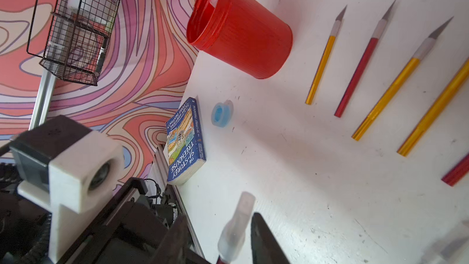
1. If your eyes travel up the frame, which of the red cup or the blue book is the final one they meet?
the red cup
2. If someone denied that the red cup is farther from the camera than the blue book, would they be wrong or right?
right
3. If a function returns true when its first argument is farther from the camera, does `check(the red cup, the blue book)` return true?
no
4. If the gripper must move toward the blue book, should it shift right or left in the camera image?
left
